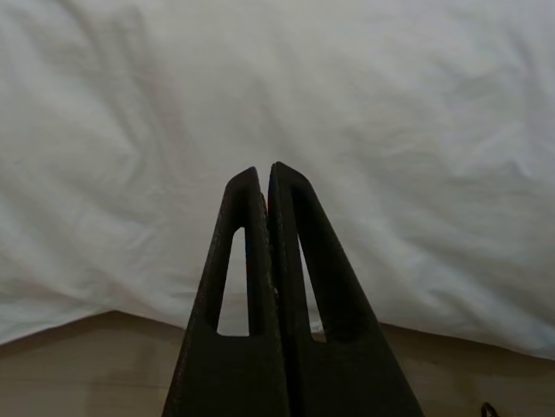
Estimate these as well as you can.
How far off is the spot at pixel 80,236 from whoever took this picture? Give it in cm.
45.2 centimeters

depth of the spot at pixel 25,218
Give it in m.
0.443 meters

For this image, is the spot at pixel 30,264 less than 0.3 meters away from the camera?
no

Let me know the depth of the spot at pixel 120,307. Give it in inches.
20.7 inches

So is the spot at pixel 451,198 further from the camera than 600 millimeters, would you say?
no

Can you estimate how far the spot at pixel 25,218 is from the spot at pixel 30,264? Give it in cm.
5.1 centimeters

